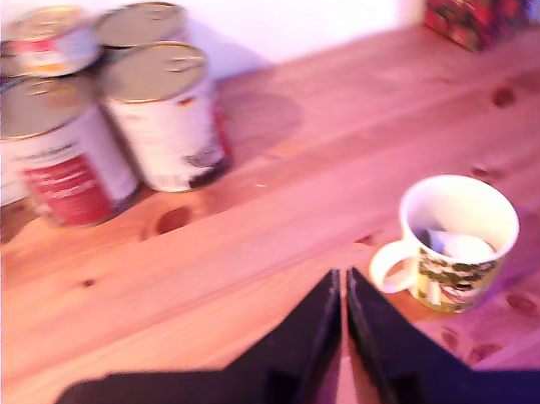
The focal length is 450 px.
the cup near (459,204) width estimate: 7.4 cm
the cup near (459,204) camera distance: 36.5 cm
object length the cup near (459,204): 10.5 cm
